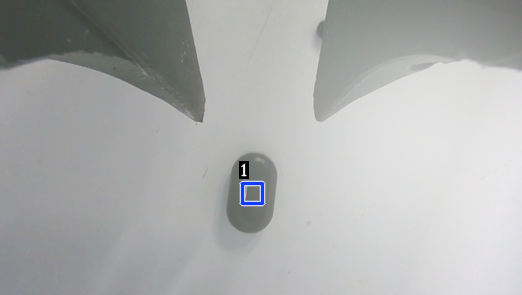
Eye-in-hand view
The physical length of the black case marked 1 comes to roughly 6 cm.
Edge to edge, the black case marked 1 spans 4 cm.
